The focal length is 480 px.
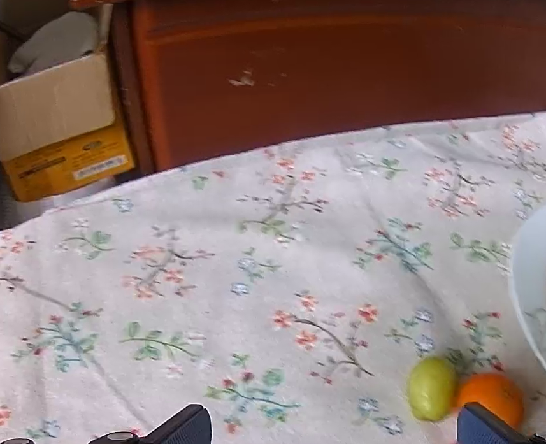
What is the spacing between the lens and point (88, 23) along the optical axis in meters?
0.502

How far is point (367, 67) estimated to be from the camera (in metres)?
0.314

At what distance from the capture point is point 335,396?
21.1 centimetres

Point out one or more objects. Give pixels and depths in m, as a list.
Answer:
- floral cloth (271, 303): 0.253 m
- wooden cabinet (367, 67): 0.314 m

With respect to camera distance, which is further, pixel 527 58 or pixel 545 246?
pixel 527 58

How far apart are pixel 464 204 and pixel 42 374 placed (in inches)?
11.19

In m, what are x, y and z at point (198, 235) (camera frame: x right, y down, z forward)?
(-0.046, 0.008, 0.292)

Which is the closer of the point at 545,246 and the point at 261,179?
the point at 545,246

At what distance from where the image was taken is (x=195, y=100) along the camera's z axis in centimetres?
29.7

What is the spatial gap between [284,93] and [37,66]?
35.8 centimetres

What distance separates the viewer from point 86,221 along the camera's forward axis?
298mm

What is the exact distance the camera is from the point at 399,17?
291 millimetres

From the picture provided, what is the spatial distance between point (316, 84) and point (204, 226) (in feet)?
0.395

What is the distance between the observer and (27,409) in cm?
20.5

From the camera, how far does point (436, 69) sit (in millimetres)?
328

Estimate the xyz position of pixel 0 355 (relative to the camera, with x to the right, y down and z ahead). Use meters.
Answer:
(-0.155, 0.067, 0.228)

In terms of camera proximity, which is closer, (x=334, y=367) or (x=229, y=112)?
(x=334, y=367)

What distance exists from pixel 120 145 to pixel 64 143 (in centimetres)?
5.7
